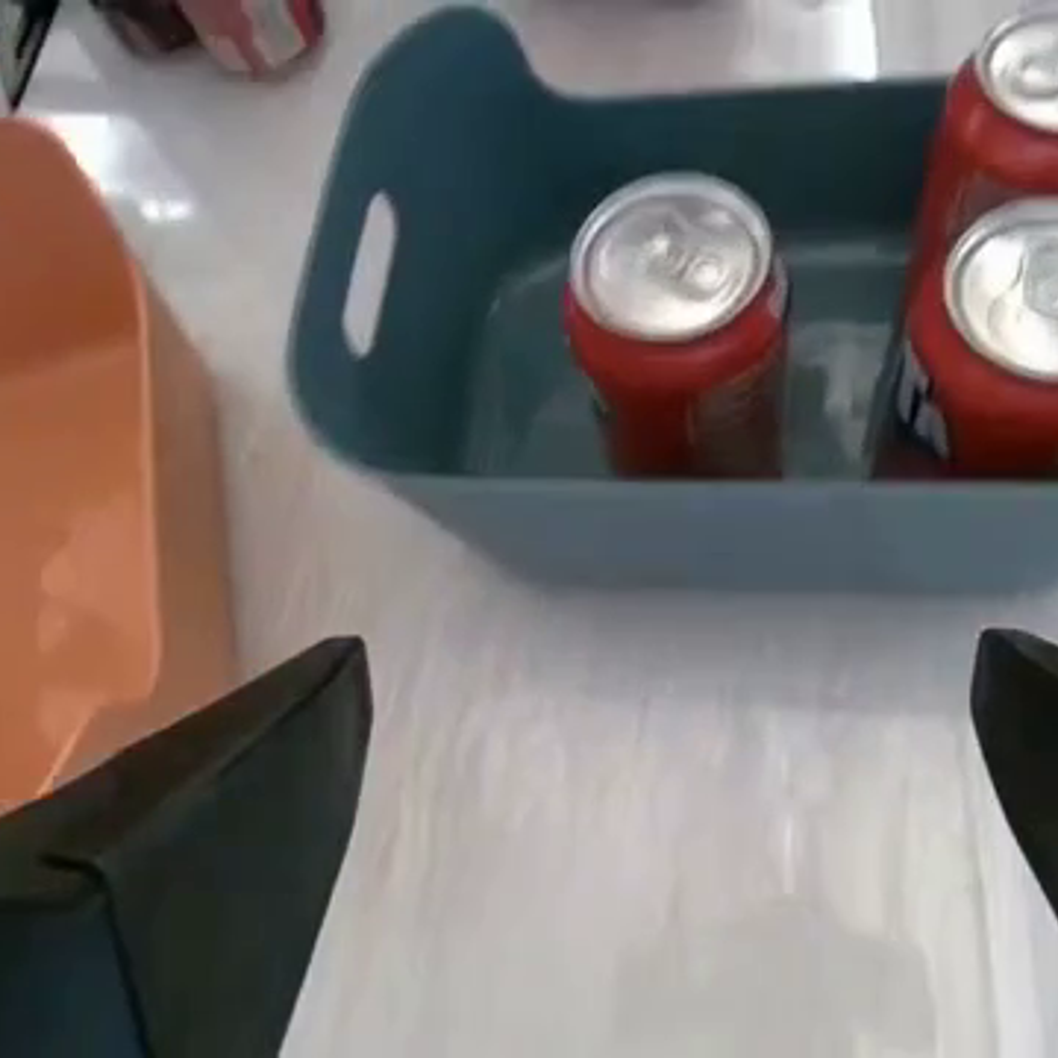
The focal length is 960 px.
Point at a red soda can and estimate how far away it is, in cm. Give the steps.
Pixel: (674, 268)
Edges: (568, 324), (783, 324)
Apparent size = 783 - 568 = 215 px
Real size ≈ 5.9 cm
Depth = focal length × real size / apparent size = 960 × 5.9 / 215 = 26.3 cm
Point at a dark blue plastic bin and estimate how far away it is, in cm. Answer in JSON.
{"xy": [454, 412], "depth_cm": 37.7}
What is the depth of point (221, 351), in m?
0.441
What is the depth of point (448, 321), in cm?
37.1
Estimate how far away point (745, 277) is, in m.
0.256
